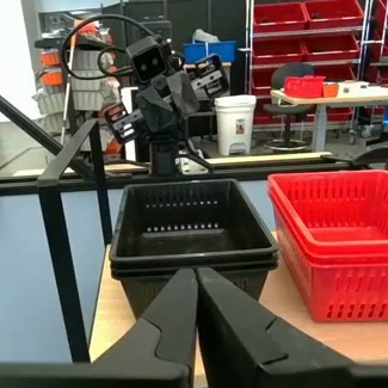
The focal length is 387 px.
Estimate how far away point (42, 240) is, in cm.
54.9
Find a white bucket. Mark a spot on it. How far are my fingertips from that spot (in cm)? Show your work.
Where the fingertips would meet: pixel (193, 283), depth ≈ 10.9 cm
White bucket: pixel (232, 119), depth ≈ 395.9 cm
Forward = object depth - fingertip depth = 395.9 - 10.9 = 385.0 cm
Right of the fingertips ≈ 77.2 cm
Down from the fingertips ≈ -102.0 cm
Distance = sqrt(forward^2 + right^2 + down^2) = sqrt(385.0^2 + 77.2^2 + (-102.0)^2) = 405.7 cm
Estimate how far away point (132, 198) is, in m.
0.384
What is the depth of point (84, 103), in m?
2.652
